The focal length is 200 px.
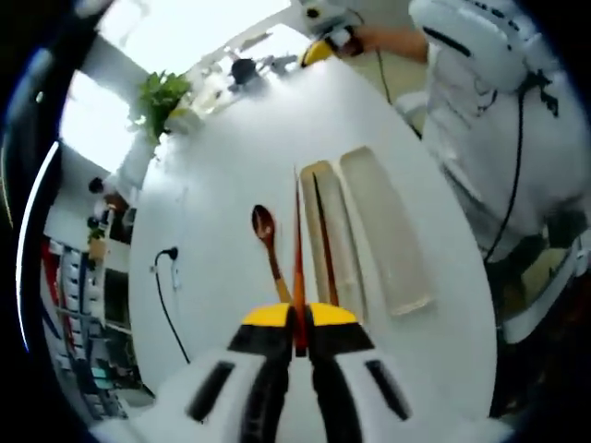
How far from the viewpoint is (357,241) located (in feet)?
0.800

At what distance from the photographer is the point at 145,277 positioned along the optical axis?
0.515 m

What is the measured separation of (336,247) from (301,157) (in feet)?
0.580

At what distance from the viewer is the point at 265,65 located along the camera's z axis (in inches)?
23.87

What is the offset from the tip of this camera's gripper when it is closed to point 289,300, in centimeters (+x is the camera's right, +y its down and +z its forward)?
(-1.4, 6.2, 12.8)

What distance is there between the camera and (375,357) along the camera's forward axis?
5.4 cm

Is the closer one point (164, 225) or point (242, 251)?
point (242, 251)

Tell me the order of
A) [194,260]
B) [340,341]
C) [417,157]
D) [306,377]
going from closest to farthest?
[340,341] → [306,377] → [417,157] → [194,260]

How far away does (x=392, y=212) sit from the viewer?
234 millimetres

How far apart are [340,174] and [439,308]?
0.236 meters

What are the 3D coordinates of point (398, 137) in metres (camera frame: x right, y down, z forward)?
(0.156, -0.131, 0.262)

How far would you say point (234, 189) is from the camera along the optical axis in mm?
394

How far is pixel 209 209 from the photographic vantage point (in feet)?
1.365

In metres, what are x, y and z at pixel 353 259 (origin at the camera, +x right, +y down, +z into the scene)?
(0.067, 0.051, 0.239)

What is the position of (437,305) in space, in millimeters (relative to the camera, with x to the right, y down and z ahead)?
(161, 101, 170)

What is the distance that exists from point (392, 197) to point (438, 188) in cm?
6.9

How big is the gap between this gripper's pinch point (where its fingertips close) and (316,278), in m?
0.134

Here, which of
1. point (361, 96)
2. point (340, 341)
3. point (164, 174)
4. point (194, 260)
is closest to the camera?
point (340, 341)

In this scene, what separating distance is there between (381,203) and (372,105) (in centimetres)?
20.6

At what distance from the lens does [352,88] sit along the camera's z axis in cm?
34.5

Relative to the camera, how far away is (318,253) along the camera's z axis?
0.865ft

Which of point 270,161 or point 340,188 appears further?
point 270,161

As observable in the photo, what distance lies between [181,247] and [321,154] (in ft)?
1.341

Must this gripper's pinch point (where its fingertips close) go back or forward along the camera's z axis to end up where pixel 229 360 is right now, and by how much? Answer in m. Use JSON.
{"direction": "back", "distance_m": 0.072}

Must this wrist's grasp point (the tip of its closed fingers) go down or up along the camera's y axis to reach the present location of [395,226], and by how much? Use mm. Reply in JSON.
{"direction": "up", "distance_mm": 42}

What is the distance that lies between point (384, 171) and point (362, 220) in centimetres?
8.1

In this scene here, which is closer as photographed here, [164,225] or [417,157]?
[417,157]
